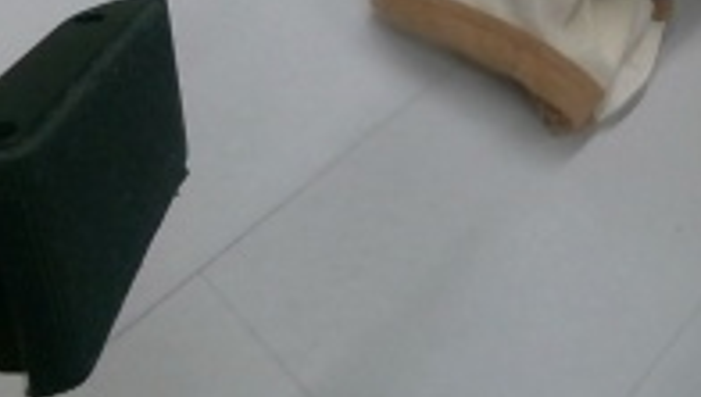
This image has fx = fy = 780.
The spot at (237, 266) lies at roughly nineteen centimetres from the camera.
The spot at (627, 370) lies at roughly nineteen centimetres from the camera.
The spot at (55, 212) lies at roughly eight centimetres from the camera.
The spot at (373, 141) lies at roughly twenty-one centimetres from the camera.
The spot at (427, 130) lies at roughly twenty-one centimetres from the camera.
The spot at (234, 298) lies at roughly nineteen centimetres from the camera.
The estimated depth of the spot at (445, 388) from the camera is eighteen centimetres.
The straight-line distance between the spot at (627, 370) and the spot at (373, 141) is nine centimetres.
